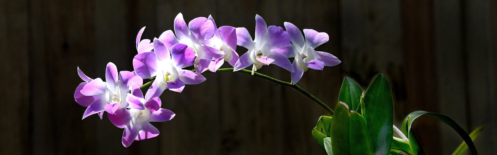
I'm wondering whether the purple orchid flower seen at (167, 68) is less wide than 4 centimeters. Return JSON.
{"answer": false}
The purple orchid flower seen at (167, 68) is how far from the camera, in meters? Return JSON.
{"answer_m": 0.337}
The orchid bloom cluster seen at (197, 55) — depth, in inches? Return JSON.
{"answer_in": 13.7}
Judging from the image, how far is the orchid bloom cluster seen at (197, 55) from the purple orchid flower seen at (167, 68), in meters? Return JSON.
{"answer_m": 0.029}
